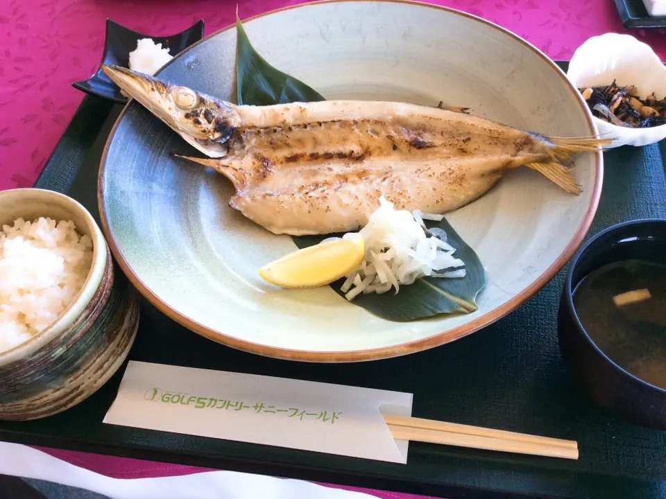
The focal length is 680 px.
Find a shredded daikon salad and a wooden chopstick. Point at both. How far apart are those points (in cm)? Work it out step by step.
Shredded daikon salad: at (400, 251), depth ≈ 33.3 cm
Wooden chopstick: at (478, 438), depth ≈ 29.4 cm
Difference across the image ≈ 8.6 cm
Depth difference = 33.3 − 29.4 = 3.9 cm
Total distance = √(difference across the image² + depth difference²) = √(8.6² + 3.9²) = 9.4 cm
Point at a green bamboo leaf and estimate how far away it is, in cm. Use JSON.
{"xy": [390, 302], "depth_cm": 32.9}
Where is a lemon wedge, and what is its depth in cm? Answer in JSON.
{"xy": [316, 264], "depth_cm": 33.2}
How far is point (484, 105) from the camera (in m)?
0.40
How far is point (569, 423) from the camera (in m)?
0.30
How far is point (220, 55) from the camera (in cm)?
41.4
